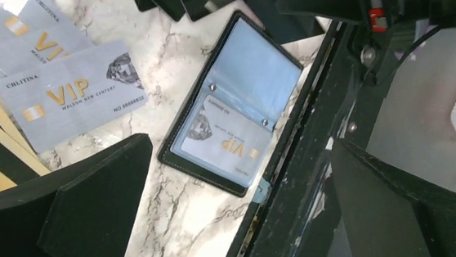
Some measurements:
From the camera's view, to reach the thin card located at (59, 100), which way must the black card holder located at (261, 105) travel horizontally?
A. right
B. left
-> B
Seen from the camera, does the black card holder located at (261, 105) appear closer or farther than the thin card?
A. farther
B. closer
-> A
Is the thin card less than 100 mm wide?
A. No
B. Yes
-> B
